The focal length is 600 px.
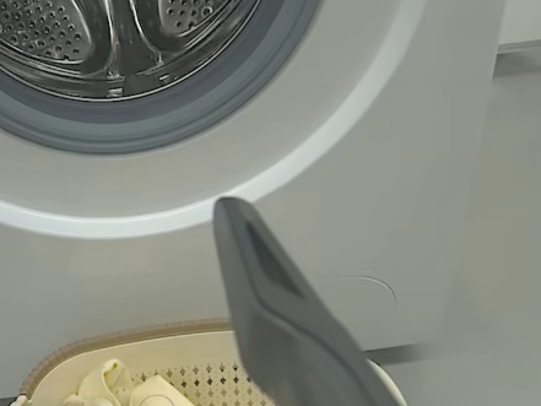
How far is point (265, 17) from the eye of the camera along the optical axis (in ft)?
1.618

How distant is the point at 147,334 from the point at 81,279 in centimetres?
7.8

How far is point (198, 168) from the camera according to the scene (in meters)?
0.543

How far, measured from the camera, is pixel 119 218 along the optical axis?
54.1 centimetres

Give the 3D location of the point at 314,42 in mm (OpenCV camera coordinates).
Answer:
(35, -131, 514)

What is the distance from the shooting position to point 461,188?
0.606 meters

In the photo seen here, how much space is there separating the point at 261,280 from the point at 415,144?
0.490 m

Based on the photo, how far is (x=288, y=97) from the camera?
1.749 feet

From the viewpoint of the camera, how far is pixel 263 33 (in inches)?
19.51

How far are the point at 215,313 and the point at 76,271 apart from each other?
14.5cm

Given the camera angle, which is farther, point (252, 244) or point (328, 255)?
point (328, 255)

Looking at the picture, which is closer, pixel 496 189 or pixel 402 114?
pixel 402 114

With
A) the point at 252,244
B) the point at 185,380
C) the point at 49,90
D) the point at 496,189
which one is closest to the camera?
the point at 252,244

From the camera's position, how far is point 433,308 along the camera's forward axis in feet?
2.267

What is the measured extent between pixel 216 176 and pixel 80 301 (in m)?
0.177

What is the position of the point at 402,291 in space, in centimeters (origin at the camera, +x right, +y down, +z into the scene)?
(12.3, 8.5, 66.4)

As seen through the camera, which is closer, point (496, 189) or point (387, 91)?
point (387, 91)

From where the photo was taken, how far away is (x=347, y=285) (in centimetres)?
64.1

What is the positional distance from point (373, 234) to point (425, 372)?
0.668 ft

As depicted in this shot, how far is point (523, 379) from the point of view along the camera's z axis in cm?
73.3

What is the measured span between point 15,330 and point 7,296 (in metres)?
0.045

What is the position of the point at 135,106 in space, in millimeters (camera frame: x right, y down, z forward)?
(-112, -83, 509)

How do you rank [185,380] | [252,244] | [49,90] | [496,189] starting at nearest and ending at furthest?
[252,244]
[49,90]
[185,380]
[496,189]
